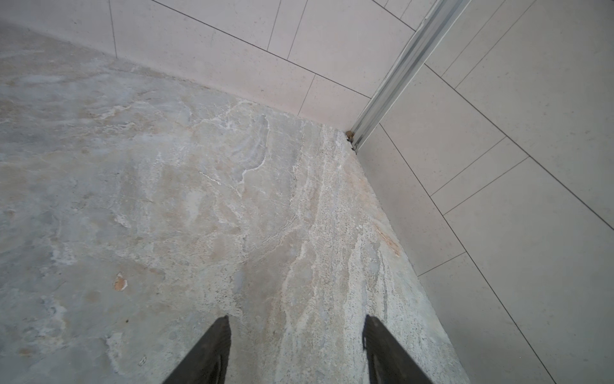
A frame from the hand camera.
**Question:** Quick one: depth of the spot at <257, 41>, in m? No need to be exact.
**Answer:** Roughly 0.35 meters

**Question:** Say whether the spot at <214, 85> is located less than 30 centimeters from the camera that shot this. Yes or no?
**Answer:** No

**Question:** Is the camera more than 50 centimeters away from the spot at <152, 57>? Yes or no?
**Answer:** No

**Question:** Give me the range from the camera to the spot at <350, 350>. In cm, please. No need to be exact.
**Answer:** Roughly 19 centimeters

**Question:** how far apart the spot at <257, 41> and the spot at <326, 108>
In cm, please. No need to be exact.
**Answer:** Roughly 17 centimeters

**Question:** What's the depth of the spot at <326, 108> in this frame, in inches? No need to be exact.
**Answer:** Roughly 18 inches

